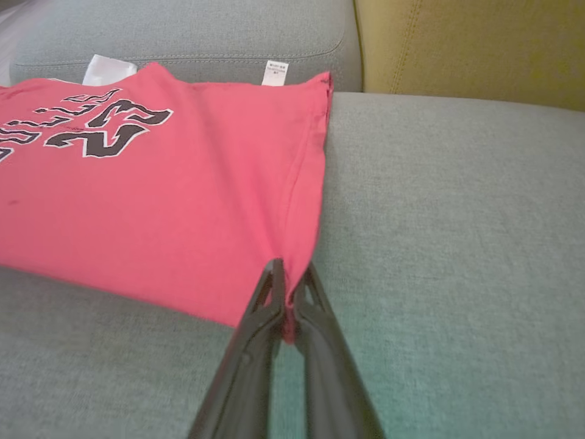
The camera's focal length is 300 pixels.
Q1. What's the depth of the point at (309,152) in this frame?
a: 106 mm
b: 221 mm
c: 459 mm
d: 51 mm
A1. b: 221 mm

Q2. Report the point-to-point distance between the point at (362,78) and the point at (304,159).
a: 331 mm
b: 159 mm
c: 230 mm
d: 111 mm
A2. a: 331 mm

Q3. Let me check the distance from the point at (279,60) to the point at (309,152).
a: 387 mm
b: 271 mm
c: 190 mm
d: 133 mm
A3. b: 271 mm

Q4. Estimate the distance from the camera to the point at (131,231).
a: 63 mm
b: 176 mm
c: 37 mm
d: 105 mm
A4. b: 176 mm

Q5. The point at (279,60) is how far from the camera?
a: 90 mm
b: 429 mm
c: 197 mm
d: 937 mm
A5. b: 429 mm

Q6. Which sits further from the lens, the point at (304,159) or the point at (362,78)?
a: the point at (304,159)
b: the point at (362,78)
A6. b: the point at (362,78)

Q7. how far the point at (18,299) from the point at (131,231)
a: 48 mm
b: 30 mm
c: 77 mm
A7. c: 77 mm

Q8. the point at (522,33) vs the point at (18,299), which is further away
a: the point at (522,33)
b: the point at (18,299)
A8. a: the point at (522,33)

